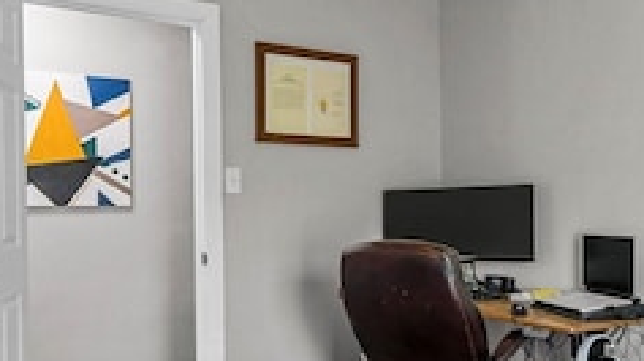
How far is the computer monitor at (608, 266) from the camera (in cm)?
292.0
